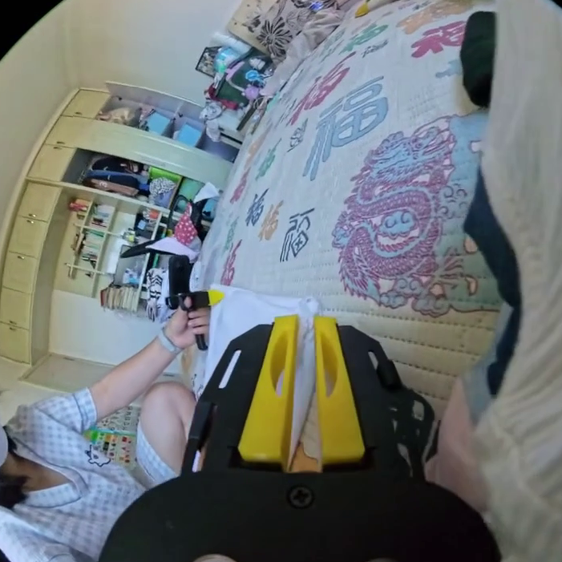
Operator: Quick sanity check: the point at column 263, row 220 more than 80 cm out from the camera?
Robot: no
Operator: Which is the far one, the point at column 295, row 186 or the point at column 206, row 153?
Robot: point at column 206, row 153
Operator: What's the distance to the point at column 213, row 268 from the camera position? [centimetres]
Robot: 64.3
